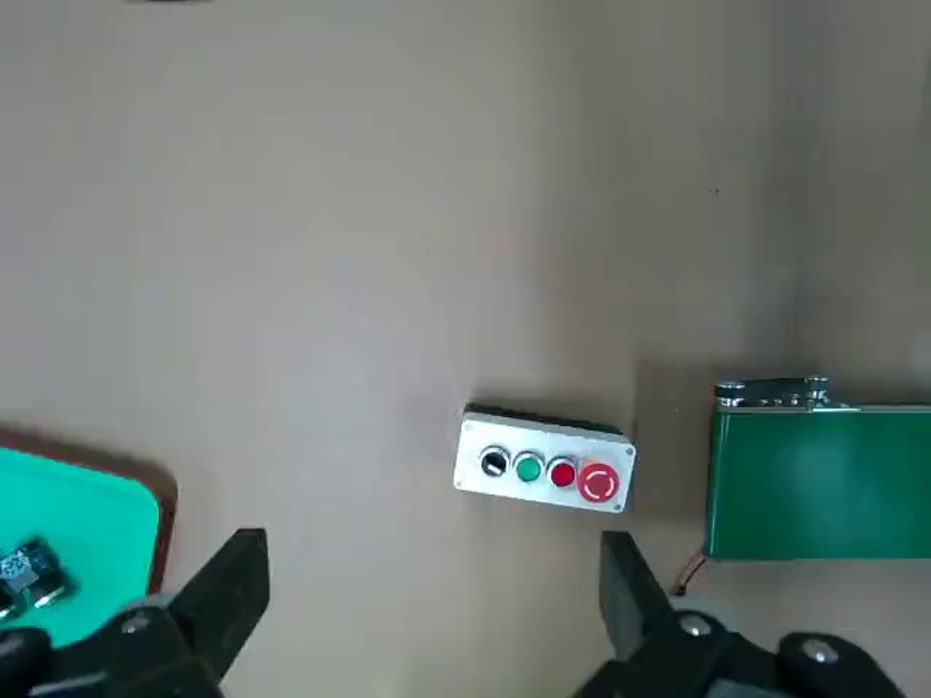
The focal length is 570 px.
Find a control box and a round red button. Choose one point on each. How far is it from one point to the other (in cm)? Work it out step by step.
Control box: at (518, 457), depth ≈ 54.0 cm
Round red button: at (600, 483), depth ≈ 52.7 cm
Difference across the image ≈ 7.8 cm
Depth difference = 54.0 − 52.7 = 1.3 cm
Total distance = √(difference across the image² + depth difference²) = √(7.8² + 1.3²) = 7.9 cm
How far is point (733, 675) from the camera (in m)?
0.090
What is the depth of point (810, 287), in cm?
58.3
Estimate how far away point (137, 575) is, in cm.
63.2
